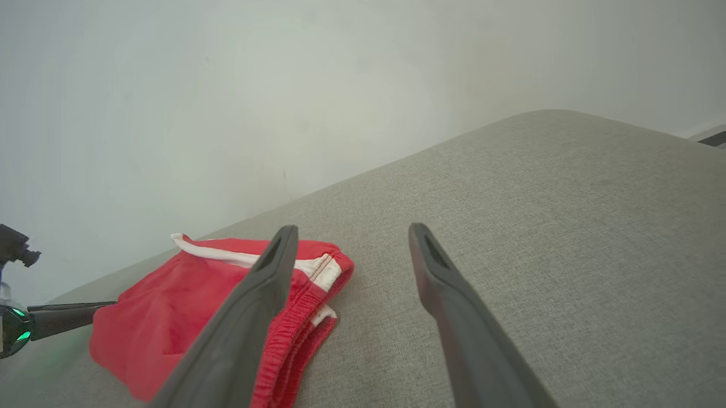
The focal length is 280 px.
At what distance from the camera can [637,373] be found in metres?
0.127

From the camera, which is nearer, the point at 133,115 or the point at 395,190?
the point at 395,190

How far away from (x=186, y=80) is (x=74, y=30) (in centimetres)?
19.2

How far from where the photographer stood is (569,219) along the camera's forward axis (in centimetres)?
21.4

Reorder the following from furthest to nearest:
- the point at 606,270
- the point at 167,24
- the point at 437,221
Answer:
the point at 167,24, the point at 437,221, the point at 606,270

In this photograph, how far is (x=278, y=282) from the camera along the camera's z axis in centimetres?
8.6

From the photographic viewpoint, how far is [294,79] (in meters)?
0.504

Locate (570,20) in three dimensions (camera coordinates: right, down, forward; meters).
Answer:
(0.384, -0.382, 0.495)

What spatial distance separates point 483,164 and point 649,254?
0.597 ft

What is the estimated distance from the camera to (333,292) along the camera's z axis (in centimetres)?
20.0

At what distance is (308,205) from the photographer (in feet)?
1.281

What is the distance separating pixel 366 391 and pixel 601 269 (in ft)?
0.545

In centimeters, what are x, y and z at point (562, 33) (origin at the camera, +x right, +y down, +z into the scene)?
(37.4, -36.4, 50.6)

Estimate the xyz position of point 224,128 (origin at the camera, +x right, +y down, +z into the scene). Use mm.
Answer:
(-273, -188, 533)

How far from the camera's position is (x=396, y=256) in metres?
0.237

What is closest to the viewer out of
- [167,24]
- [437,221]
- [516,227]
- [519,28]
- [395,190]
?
[516,227]

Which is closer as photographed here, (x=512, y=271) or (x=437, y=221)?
(x=512, y=271)

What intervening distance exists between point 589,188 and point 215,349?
293 millimetres

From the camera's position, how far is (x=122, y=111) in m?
0.498

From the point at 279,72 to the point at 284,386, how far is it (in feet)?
1.677

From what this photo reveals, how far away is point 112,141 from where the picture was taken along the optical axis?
521 mm

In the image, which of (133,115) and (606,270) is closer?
(606,270)

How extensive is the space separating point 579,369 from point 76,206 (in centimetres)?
86.5
